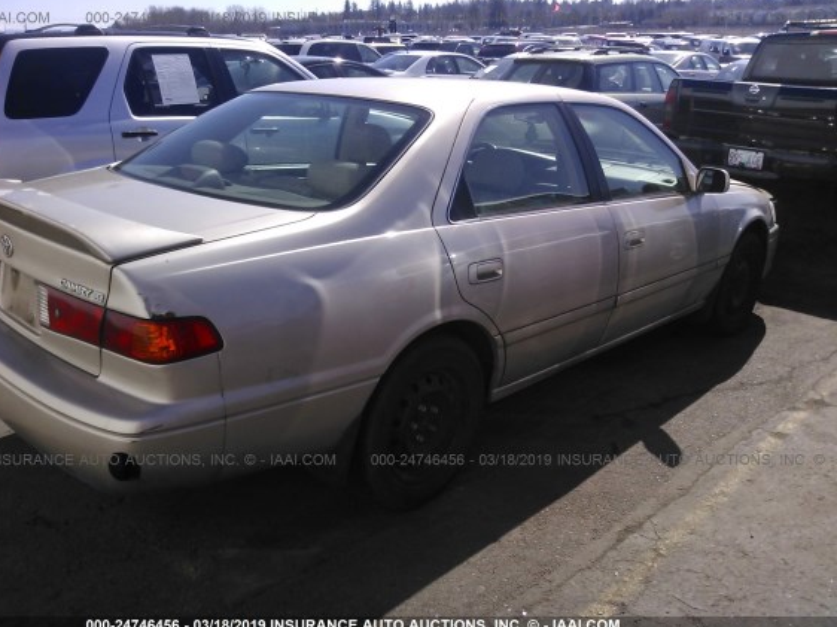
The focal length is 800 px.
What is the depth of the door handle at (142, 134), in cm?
594.7
